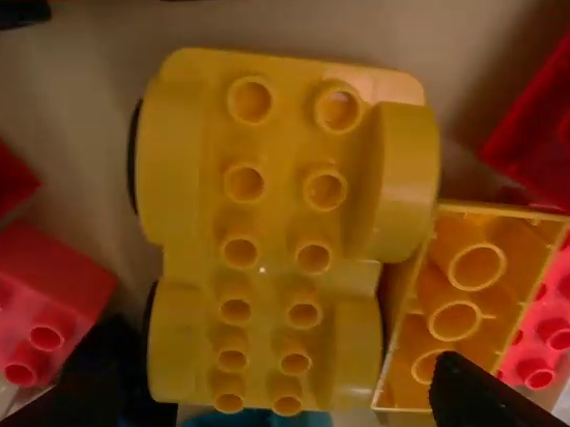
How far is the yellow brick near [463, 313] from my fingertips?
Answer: It's 1.9 in.
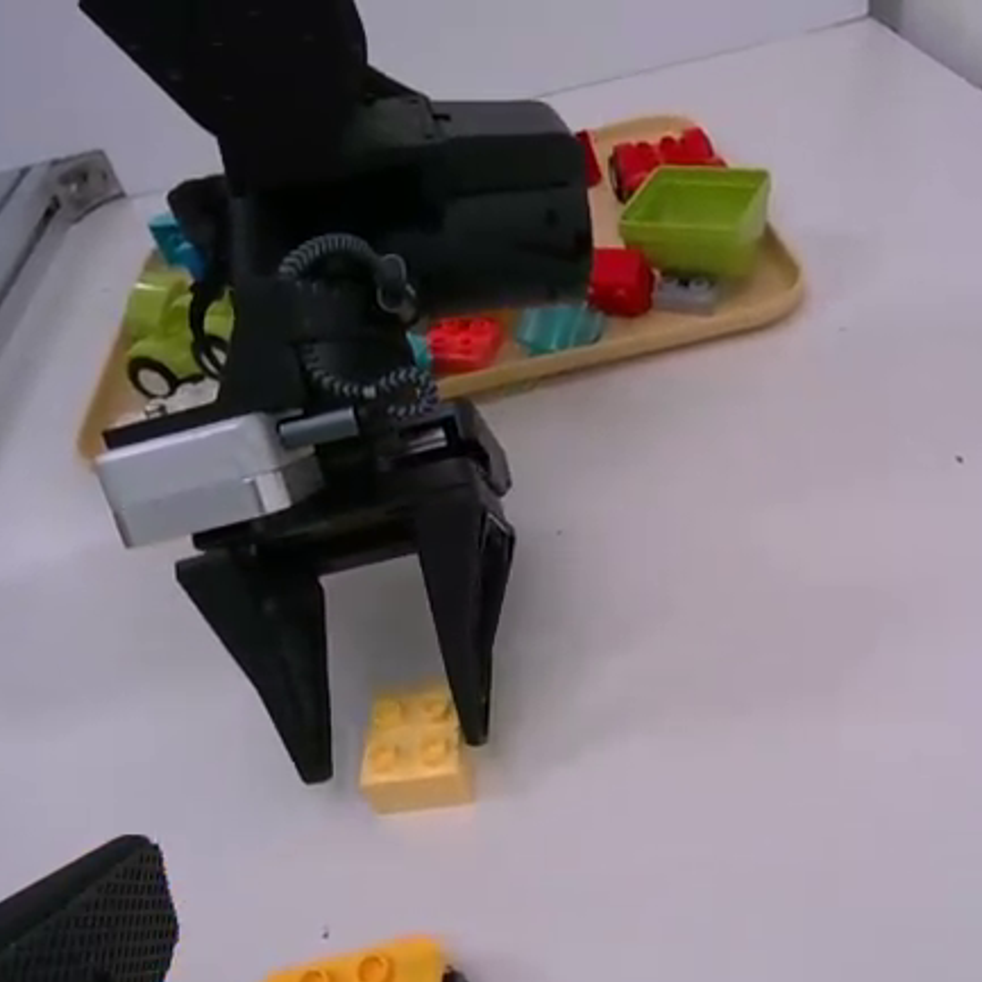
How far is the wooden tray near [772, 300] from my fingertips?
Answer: It's 15.3 in.
